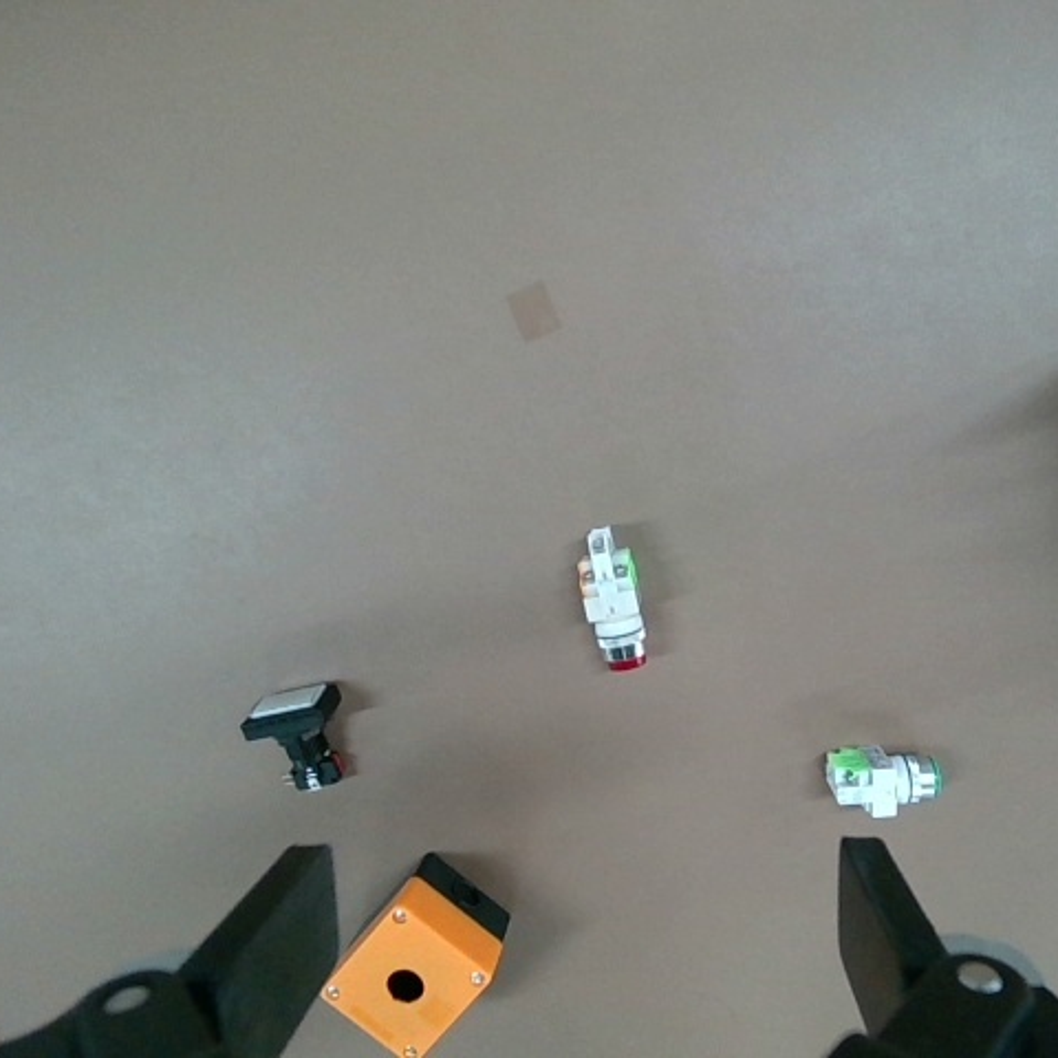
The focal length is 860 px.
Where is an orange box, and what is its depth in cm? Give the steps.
Position in the image: (415, 964)
Endpoints: (371, 919), (472, 1001)
Size in pixels = √((472 - 371)² + (1001 - 919)²) = 130 px
True size ≈ 7.6 cm
Distance = focal length · true size / size in pixels = 860 · 7.6 / 130 = 50.3 cm
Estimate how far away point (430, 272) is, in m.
0.495
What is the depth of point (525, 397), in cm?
50.5
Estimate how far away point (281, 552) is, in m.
0.523
